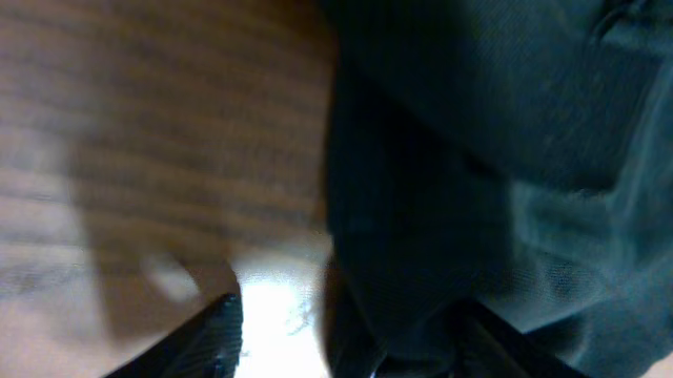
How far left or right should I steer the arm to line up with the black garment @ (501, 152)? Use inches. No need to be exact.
Right: 2 inches.
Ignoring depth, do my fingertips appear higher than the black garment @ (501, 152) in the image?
No.
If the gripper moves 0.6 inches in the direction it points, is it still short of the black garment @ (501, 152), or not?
Yes.
